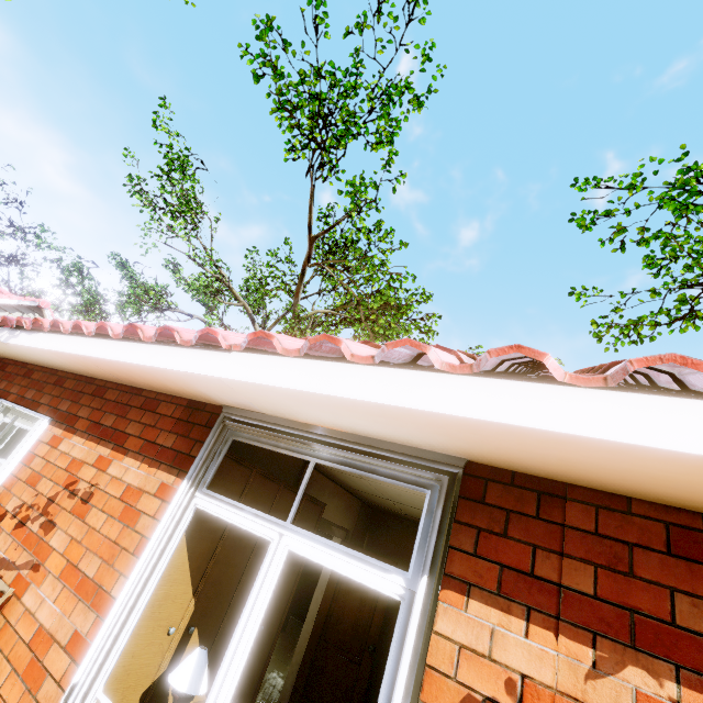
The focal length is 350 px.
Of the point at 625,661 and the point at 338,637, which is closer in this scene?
the point at 625,661

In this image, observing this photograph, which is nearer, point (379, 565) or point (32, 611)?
point (379, 565)

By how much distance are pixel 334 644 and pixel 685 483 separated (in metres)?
5.39

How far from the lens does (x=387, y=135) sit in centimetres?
1007

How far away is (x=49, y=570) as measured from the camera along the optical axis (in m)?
2.75

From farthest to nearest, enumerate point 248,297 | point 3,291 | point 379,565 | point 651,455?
point 248,297 → point 3,291 → point 379,565 → point 651,455

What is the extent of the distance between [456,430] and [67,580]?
3.10 m

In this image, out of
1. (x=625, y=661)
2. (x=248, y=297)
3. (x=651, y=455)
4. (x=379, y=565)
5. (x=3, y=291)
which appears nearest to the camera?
(x=651, y=455)

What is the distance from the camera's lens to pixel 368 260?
1116cm

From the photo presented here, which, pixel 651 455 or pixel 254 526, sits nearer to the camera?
pixel 651 455

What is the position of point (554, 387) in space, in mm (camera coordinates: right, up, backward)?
(826, -146, -1433)

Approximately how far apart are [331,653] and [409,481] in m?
4.52

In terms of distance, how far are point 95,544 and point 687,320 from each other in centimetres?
1005

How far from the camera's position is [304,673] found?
15.9ft

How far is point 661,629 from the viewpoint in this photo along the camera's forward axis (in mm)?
1368

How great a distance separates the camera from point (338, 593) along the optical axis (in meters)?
5.30

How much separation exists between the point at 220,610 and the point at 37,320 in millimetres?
3683

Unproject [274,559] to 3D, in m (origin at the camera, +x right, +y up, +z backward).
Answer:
(-0.47, -1.27, -2.15)

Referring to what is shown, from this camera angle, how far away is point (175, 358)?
262cm

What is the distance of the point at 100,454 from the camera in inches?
131

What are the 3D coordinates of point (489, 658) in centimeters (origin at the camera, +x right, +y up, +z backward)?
(59, -132, -151)

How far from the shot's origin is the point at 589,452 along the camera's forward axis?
139cm

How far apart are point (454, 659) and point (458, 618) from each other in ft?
0.49
